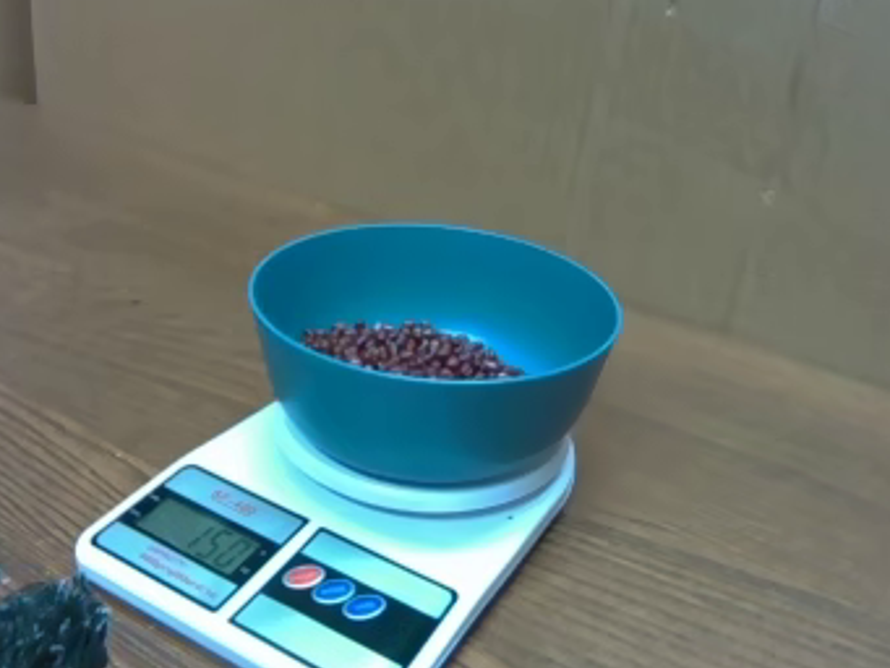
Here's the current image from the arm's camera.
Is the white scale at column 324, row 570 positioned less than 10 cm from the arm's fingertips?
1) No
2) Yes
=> 1) No
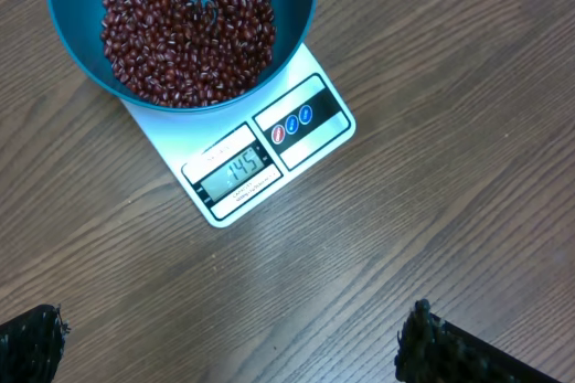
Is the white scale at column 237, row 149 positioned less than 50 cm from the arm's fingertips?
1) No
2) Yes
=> 2) Yes
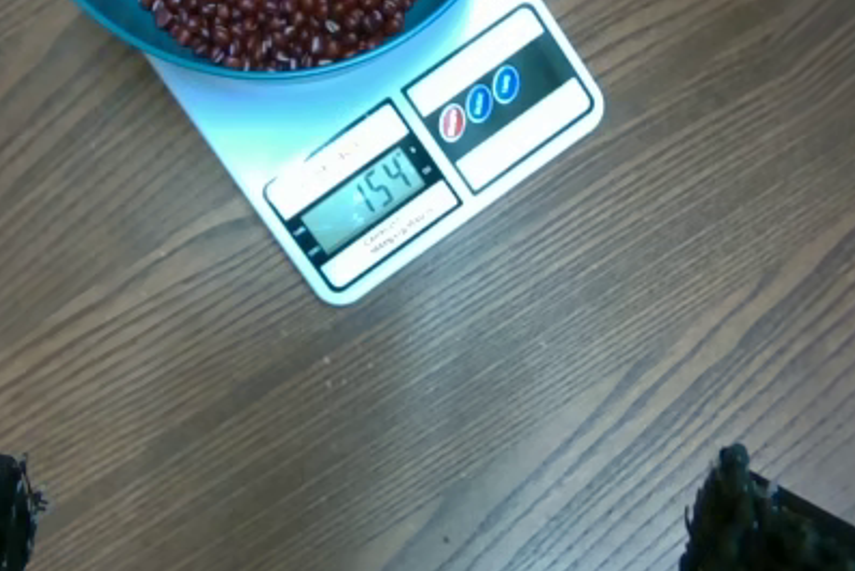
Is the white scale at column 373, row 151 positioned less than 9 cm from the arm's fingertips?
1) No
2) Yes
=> 1) No
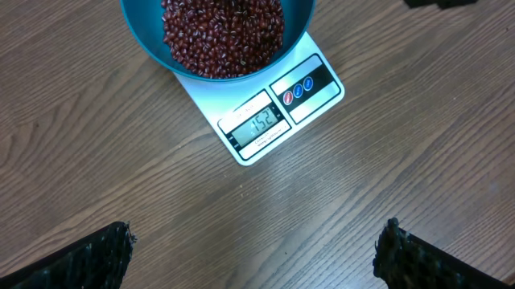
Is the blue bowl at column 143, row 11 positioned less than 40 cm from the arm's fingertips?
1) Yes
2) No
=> 1) Yes
